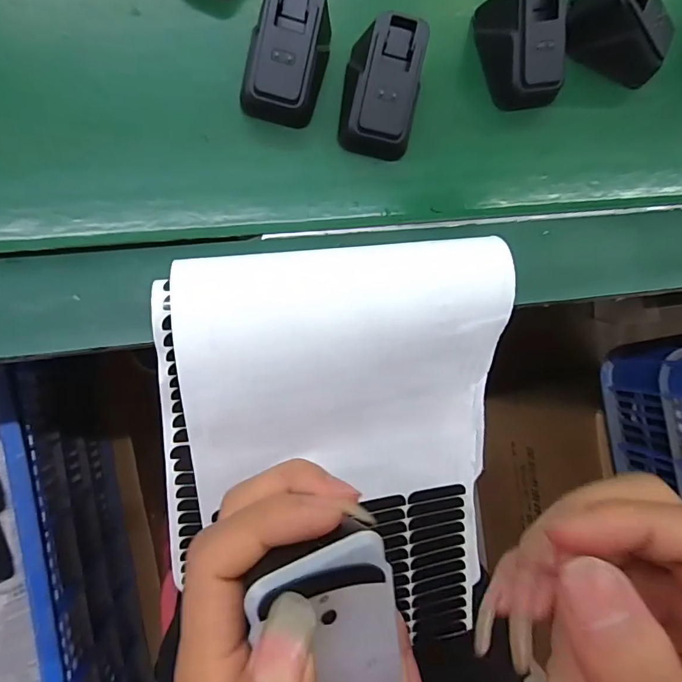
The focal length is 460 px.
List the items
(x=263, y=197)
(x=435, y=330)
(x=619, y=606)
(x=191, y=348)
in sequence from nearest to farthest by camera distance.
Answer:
(x=619, y=606) → (x=191, y=348) → (x=435, y=330) → (x=263, y=197)

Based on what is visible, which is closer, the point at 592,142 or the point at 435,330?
the point at 435,330

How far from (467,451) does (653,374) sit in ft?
1.357

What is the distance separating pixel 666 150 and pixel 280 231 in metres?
0.267

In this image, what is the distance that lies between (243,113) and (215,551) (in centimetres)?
23.3

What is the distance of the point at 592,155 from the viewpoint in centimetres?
30.6

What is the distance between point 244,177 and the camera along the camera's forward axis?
0.856ft

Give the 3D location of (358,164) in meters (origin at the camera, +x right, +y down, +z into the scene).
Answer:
(0.010, -0.105, 0.273)

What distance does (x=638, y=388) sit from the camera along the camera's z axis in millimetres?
600

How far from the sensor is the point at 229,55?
26.7 cm

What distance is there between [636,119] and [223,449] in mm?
340

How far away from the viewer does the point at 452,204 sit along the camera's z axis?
0.288 metres

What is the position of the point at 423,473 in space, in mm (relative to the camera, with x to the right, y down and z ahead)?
(50, 80, 285)

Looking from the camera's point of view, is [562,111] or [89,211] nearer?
[89,211]

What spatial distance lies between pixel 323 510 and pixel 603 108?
31.9 centimetres

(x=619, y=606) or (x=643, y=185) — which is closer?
(x=619, y=606)

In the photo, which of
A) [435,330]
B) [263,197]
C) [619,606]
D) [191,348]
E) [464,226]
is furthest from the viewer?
[464,226]

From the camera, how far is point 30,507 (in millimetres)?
419

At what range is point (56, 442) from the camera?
1.716 ft

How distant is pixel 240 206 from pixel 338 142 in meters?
0.070

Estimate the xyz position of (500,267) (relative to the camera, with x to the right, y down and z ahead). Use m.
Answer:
(0.079, -0.037, 0.233)

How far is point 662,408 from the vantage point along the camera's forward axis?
56.8 centimetres

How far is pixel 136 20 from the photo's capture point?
0.841 feet
